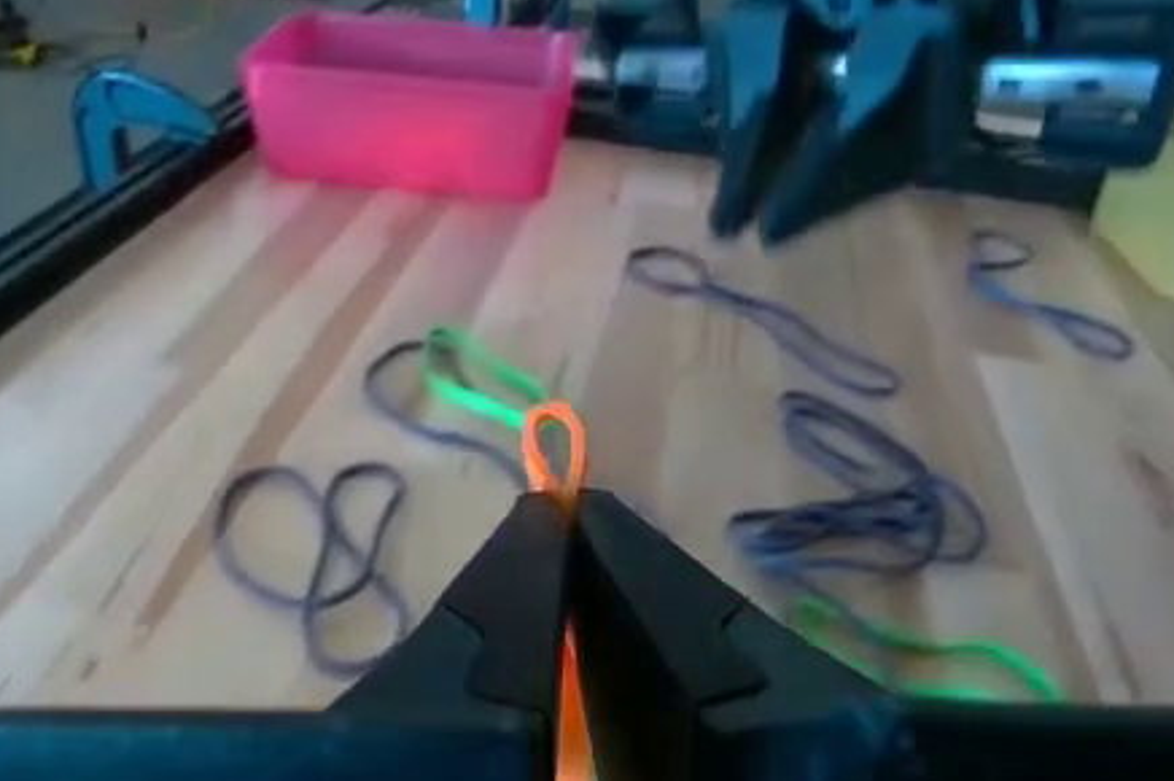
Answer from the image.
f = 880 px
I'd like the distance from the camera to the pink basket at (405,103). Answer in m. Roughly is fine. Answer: 0.47 metres
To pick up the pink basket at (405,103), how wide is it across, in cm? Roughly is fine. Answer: 18 centimetres
